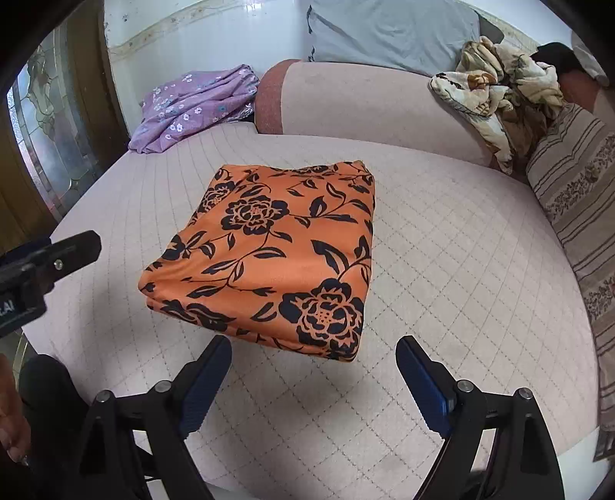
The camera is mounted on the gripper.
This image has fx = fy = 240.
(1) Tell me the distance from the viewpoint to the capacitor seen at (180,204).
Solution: This photo doesn't show any capacitor.
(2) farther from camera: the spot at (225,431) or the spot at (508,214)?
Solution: the spot at (508,214)
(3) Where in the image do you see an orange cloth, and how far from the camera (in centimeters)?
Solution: (269,254), 22.5 cm
